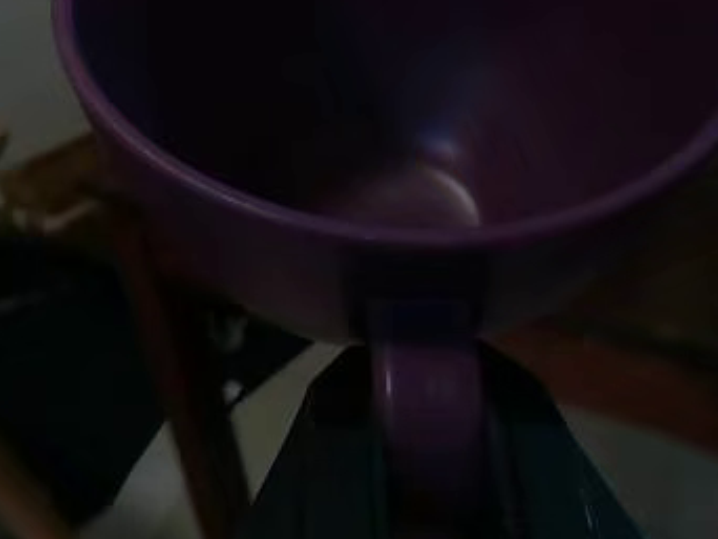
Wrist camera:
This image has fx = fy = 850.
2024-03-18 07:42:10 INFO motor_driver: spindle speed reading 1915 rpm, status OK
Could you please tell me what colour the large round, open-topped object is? It is purple.
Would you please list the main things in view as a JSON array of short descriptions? ["purple cup with a handle", "dark gripper", "reddish-brown bars", "pale surface", "black area at the left"]
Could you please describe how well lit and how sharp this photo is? The photo is very dark and rather blurry.
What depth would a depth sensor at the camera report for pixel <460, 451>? Approx. 0.086 m.
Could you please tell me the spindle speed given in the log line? The spindle speed reading is 1915 rpm.
